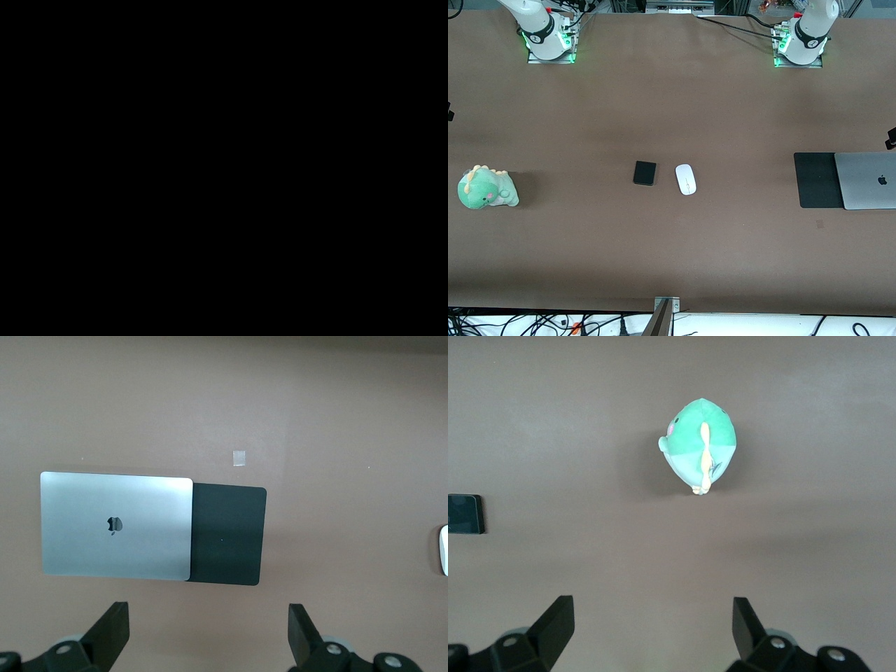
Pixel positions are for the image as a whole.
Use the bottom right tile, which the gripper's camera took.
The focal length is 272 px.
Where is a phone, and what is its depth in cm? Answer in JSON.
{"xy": [463, 513], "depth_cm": 56.2}
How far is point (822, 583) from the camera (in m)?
0.602
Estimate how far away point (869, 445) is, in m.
0.547
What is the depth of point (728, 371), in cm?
52.4
